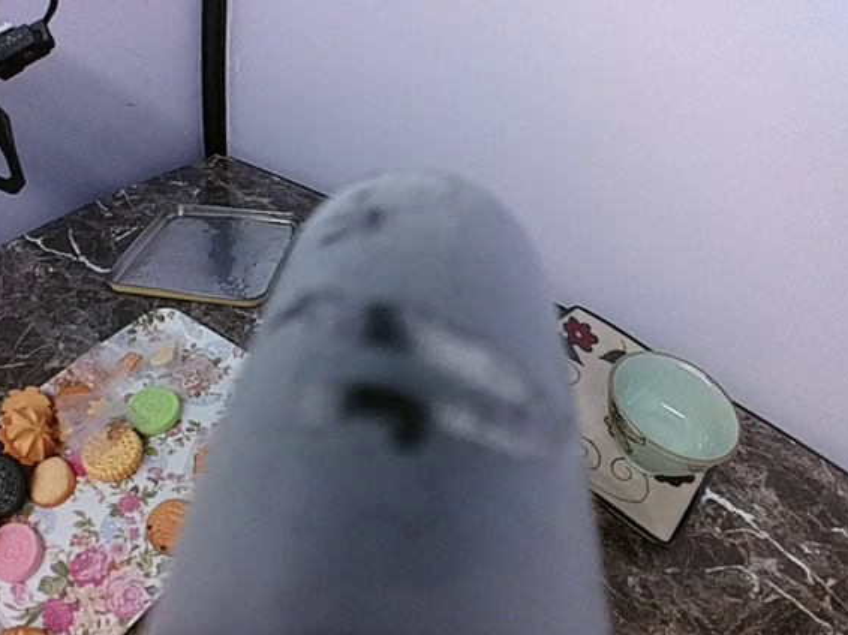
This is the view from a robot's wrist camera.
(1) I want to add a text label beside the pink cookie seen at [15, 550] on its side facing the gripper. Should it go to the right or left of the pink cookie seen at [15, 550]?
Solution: Right
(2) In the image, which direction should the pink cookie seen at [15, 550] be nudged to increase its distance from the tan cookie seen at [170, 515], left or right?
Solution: Left
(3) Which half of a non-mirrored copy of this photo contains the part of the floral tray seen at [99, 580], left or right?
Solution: Left
